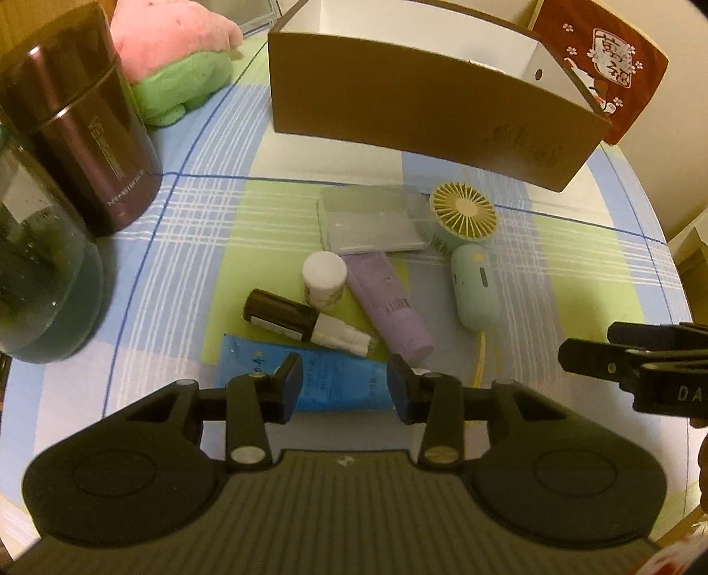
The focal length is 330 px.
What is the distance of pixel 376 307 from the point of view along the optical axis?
0.22m

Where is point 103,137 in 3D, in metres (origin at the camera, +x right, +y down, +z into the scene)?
(-0.178, -0.106, 0.178)

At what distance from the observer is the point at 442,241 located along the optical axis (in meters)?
0.26

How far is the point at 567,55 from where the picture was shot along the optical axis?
33.7 cm

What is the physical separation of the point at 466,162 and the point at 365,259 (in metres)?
0.17

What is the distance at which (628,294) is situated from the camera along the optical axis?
0.27 m

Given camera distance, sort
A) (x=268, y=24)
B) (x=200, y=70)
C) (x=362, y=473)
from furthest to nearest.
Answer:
(x=268, y=24), (x=200, y=70), (x=362, y=473)

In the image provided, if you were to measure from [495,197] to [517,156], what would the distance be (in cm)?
5.2

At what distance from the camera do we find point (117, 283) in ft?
0.75

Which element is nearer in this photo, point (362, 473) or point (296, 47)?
point (362, 473)

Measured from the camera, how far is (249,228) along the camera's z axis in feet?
0.86

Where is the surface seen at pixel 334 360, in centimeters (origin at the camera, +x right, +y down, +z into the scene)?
(-0.6, 5.0, 20.3)

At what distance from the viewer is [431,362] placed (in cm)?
22.5

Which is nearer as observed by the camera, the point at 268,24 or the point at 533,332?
the point at 533,332

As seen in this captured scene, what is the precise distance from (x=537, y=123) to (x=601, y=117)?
0.284ft

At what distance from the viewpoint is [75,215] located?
173 mm

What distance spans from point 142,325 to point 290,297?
0.12 m

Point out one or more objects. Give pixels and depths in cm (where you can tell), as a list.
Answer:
- blue packet (336,380): 19.8 cm
- mint handheld fan (468,247): 24.0 cm
- clear plastic case (371,218)
- white-capped jar (324,281): 19.6 cm
- brown box (424,119): 27.9 cm
- dark bottle (283,316): 20.7 cm
